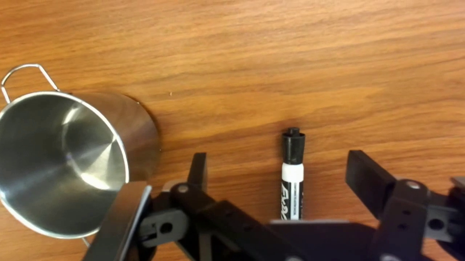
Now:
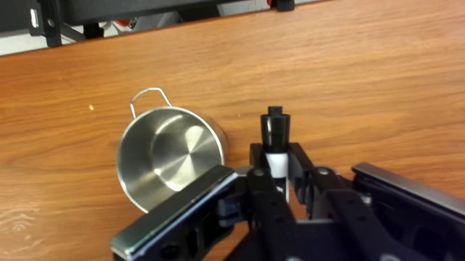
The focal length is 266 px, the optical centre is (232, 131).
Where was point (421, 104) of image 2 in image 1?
[402, 75]
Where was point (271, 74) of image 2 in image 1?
[210, 38]
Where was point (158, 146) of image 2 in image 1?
[72, 133]
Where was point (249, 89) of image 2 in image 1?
[183, 59]
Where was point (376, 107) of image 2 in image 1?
[345, 81]
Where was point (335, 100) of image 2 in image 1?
[293, 73]
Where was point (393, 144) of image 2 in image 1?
[364, 128]
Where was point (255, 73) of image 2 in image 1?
[189, 37]
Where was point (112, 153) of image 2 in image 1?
hidden
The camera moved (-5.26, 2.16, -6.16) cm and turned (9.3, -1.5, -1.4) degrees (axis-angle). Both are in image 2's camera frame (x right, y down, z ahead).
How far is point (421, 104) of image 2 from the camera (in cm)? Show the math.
Same point in image 1: (402, 75)
Lens distortion: small
With the camera's turn undone = (402, 75) rotated by (-9.3, 1.5, 1.4) degrees = (409, 123)
Disparity in y = 123 - 104 = 19 px
Pixels from centre = 123 - 131 = -8 px
Depth = (focal length * move down - pixels from centre * move ahead) / disparity = (266 * 2.16 - (-8) * (-6.16)) / 19 = (574.56 - 49.28) / 19 = 525.28 / 19 = 27.6 cm
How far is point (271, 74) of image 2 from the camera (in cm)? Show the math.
Same point in image 1: (210, 38)
Lens distortion: small
With the camera's turn undone = (210, 38) rotated by (-9.3, 1.5, 1.4) degrees = (219, 84)
Disparity in x = 219 - 271 = -52 px
Pixels from centre = 219 - 232 = -13 px
Depth = (focal length * move right - pixels from centre * move ahead) / disparity = (266 * (-5.26) - (-13) * (-6.16)) / (-52) = (-1399.16 - 80.08) / (-52) = -1479.24 / (-52) = 28.4 cm
